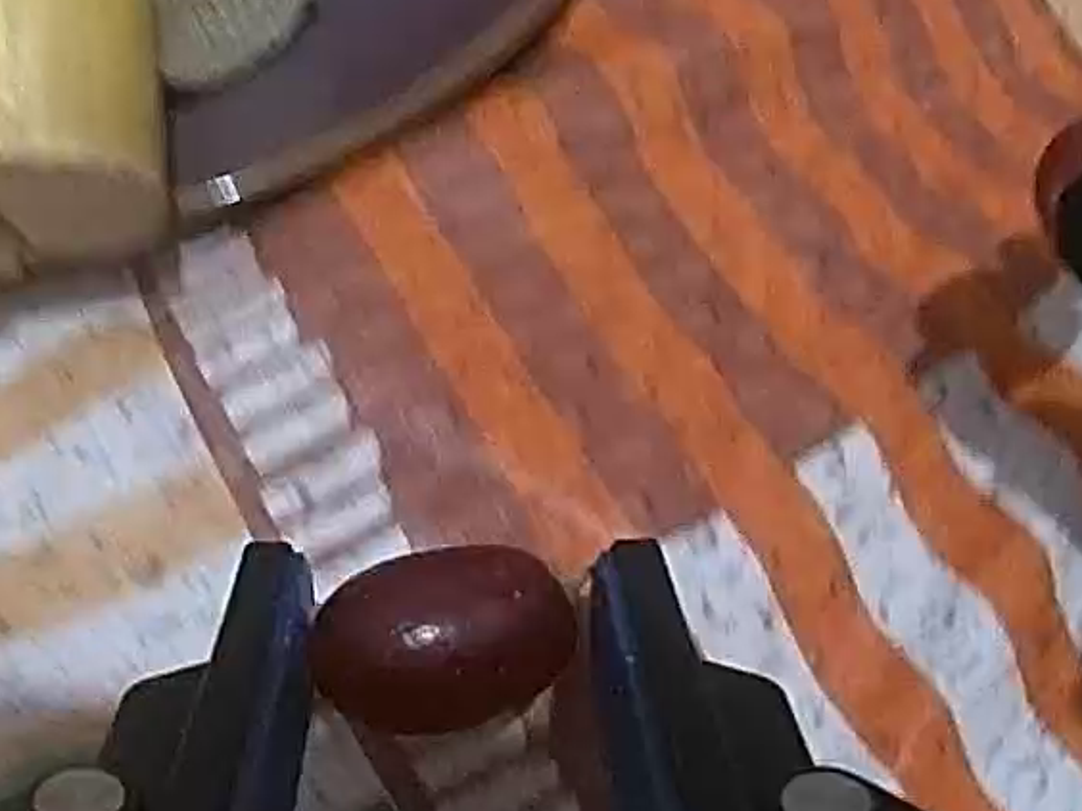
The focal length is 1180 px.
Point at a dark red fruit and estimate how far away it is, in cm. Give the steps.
Position in the image: (444, 635)
Endpoints: (428, 551), (458, 733)
Apparent size = √((458 − 428)² + (733 − 551)²) = 184 px
True size ≈ 1.9 cm
Depth = focal length × true size ÷ apparent size = 1180 × 1.9 ÷ 184 = 12.2 cm
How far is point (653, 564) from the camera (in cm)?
11.3
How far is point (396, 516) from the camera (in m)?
0.144
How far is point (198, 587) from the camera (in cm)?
14.0
